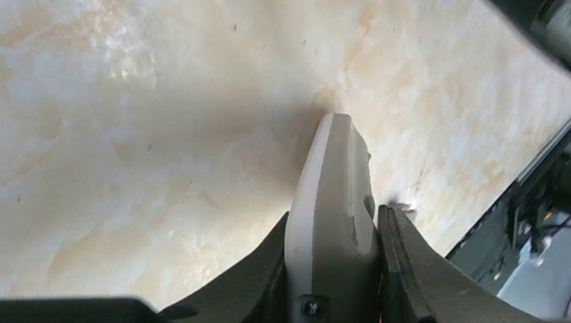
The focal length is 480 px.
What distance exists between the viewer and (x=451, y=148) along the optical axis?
0.320 m

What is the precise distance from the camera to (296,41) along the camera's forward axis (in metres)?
0.197

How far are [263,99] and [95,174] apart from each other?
0.227ft

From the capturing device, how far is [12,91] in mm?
137

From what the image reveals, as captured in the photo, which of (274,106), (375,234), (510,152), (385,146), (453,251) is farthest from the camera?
(510,152)

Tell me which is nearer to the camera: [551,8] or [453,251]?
[551,8]

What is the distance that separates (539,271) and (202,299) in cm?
59.3

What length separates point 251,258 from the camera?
0.356ft

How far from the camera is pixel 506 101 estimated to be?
362mm

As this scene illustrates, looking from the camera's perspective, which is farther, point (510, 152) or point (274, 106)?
point (510, 152)

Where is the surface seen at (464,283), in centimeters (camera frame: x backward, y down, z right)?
(-9.5, 2.5, 3.7)

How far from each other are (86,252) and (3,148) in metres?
0.043

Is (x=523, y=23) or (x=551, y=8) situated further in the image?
(x=523, y=23)

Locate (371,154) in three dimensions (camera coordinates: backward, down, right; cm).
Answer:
(-25.7, -0.4, 4.7)

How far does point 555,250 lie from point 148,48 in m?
0.616

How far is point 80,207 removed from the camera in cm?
15.8

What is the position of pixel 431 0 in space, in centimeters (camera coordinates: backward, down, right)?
(-25.3, -8.8, 7.9)

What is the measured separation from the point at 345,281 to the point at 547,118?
1.367 ft

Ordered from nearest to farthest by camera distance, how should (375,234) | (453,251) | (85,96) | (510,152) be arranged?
(375,234), (85,96), (453,251), (510,152)

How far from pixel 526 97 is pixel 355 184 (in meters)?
0.339

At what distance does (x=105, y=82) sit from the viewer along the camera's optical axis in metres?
0.152

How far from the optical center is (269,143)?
204 mm

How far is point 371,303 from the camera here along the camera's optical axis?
0.370 ft
